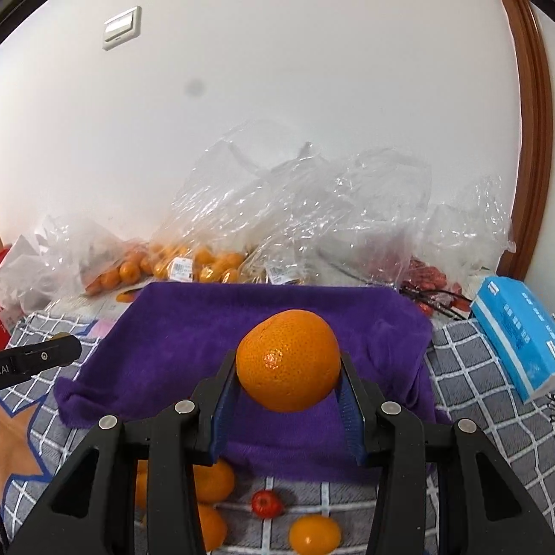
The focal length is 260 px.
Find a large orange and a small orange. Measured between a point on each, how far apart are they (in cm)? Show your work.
Large orange: at (288, 357), depth ≈ 8.9 cm
Small orange: at (215, 482), depth ≈ 14.0 cm
Offset across the image ≈ 11.9 cm
Depth offset = 14.0 - 8.9 = 5.1 cm
Straight-line distance = √(offset across the image² + depth offset²) = √(11.9² + 5.1²) = 12.9 cm
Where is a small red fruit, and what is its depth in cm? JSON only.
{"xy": [267, 505], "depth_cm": 13.6}
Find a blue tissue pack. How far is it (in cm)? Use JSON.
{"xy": [509, 299], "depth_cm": 22.3}
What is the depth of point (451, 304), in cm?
31.3
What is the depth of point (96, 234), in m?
0.332
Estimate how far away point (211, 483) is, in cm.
13.9
